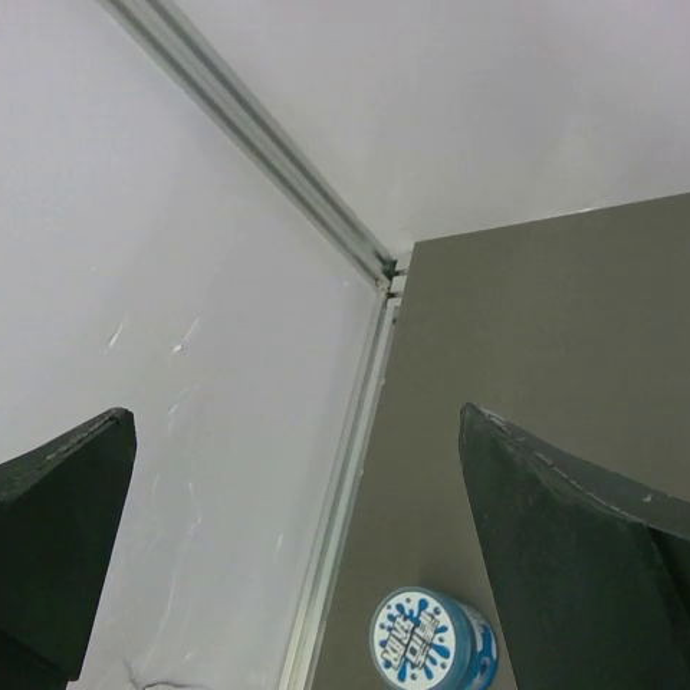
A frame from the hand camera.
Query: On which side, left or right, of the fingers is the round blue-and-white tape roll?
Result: right
